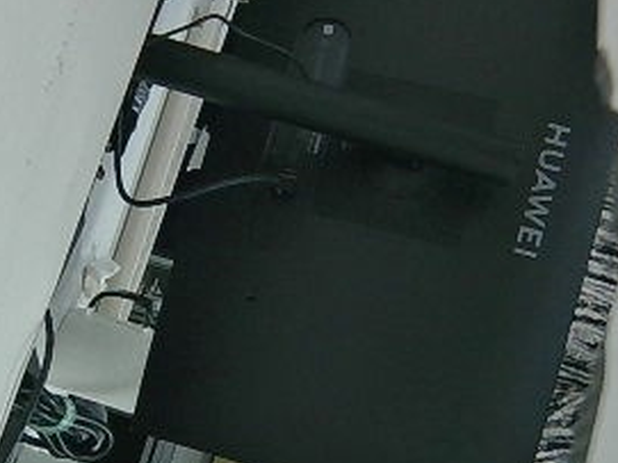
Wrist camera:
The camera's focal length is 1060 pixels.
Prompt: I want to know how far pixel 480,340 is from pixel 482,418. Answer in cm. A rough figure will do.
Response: Roughly 6 cm in a straight line.

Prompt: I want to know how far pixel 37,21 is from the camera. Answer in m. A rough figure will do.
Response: About 0.47 m.

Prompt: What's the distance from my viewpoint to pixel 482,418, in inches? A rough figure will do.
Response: Depth: 31 in.

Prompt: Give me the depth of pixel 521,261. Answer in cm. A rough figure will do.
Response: That's 81 cm.

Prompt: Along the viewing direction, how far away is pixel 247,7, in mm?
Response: Depth: 891 mm.

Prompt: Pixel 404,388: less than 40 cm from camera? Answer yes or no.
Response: no

